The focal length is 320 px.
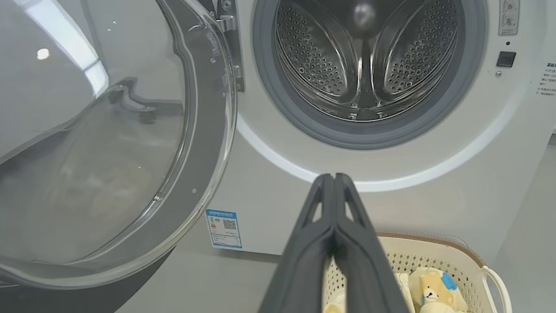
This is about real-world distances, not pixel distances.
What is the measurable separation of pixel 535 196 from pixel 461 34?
2.409 ft

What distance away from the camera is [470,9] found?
0.367 meters

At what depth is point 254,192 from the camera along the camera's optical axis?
61.6cm

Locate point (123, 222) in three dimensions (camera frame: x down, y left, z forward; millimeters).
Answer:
(67, 156, 357)

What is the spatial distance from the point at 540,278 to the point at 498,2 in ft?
2.000

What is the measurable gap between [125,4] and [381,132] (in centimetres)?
38.2

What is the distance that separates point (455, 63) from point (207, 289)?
62.0 cm

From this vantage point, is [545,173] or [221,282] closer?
[221,282]

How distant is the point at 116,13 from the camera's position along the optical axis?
30.0cm

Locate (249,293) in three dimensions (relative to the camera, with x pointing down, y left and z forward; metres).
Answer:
(0.272, 0.053, 0.662)

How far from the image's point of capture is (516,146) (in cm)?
43.4

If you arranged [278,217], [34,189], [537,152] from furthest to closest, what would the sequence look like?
[278,217] > [537,152] > [34,189]

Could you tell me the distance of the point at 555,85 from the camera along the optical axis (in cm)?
37.3

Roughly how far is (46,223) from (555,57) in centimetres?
59.0

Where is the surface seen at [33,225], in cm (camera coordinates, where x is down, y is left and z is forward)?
(5.6, 19.9, 29.1)

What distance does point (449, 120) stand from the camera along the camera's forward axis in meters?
0.461

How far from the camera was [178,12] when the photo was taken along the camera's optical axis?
33.0cm

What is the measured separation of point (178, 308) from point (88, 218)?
39.7cm

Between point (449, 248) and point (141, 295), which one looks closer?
point (449, 248)

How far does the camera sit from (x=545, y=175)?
91.2 cm

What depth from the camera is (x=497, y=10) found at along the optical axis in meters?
0.361

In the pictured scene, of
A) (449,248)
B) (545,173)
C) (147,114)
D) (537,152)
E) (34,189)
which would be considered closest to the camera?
(34,189)

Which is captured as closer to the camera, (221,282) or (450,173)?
(450,173)
